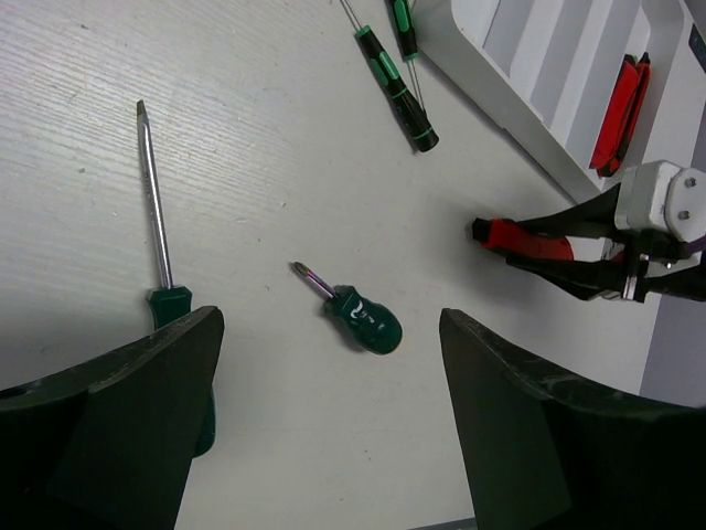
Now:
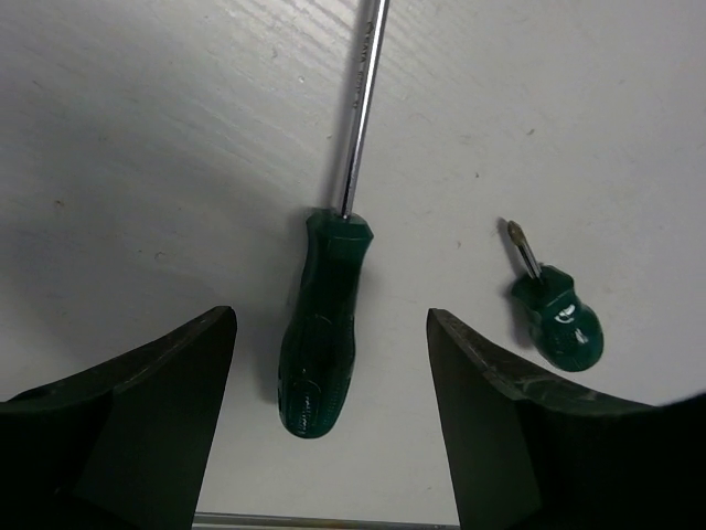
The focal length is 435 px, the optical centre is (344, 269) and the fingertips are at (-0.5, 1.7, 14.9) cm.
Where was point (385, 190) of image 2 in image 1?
[197, 264]
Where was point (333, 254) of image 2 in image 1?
[165, 312]
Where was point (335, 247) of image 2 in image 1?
[165, 307]
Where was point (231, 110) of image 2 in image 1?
[72, 242]
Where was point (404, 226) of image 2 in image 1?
[221, 285]
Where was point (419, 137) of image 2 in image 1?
[207, 226]
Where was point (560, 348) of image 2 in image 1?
[371, 337]
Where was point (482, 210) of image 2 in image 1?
[273, 260]
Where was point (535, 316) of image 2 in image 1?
[341, 320]
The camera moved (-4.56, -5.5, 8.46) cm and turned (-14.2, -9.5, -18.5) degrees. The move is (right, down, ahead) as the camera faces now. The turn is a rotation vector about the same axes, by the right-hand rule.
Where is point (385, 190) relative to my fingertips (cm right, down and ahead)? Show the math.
Same point in image 1: (197, 264)
Lens distortion: small
With the camera's turn undone = (197, 264) rotated by (14.2, 9.5, 18.5) degrees = (295, 122)
Disparity in x = 295 - 385 = -90 px
Pixels from centre = 295 - 344 = -49 px
Depth = (focal length × move right - pixels from centre × move ahead) / disparity = (435 × (-4.56) - (-49) × 8.46) / (-90) = (-1983.6 - (-414.54)) / (-90) = -1569.06 / (-90) = 17.4 cm
Right of the camera = (x - centre x) × depth / focal length = (385 - 344) × 17.4 / 435 = 1.6 cm
Down from the camera = (y - centre y) × depth / focal length = (190 - 269) × 17.4 / 435 = -3.2 cm
From the fingertips = (right, down, depth) - fingertips = (1.6, -3.2, 17.4) - (-0.5, 1.7, 14.9) = (2.1, -4.9, 2.5) cm
Would the fingertips close on that exact spot? no
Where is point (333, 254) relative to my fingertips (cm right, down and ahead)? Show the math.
Same point in image 1: (165, 312)
Lens distortion: small
With the camera's turn undone = (165, 312) rotated by (14.2, 9.5, 18.5) degrees = (254, 160)
Disparity in y = 160 - 254 = -94 px
Pixels from centre = 160 - 269 = -109 px
Depth = (focal length × move down - pixels from centre × move ahead) / disparity = (435 × (-5.5) - (-109) × 8.46) / (-94) = (-2392.5 - (-922.14)) / (-94) = -1470.36 / (-94) = 15.6 cm
Right of the camera = (x - centre x) × depth / focal length = (333 - 344) × 15.6 / 435 = -0.4 cm
Down from the camera = (y - centre y) × depth / focal length = (254 - 269) × 15.6 / 435 = -0.5 cm
From the fingertips = (right, down, depth) - fingertips = (-0.4, -0.5, 15.6) - (-0.5, 1.7, 14.9) = (0.1, -2.2, 0.7) cm
Would the fingertips close on that exact spot? no
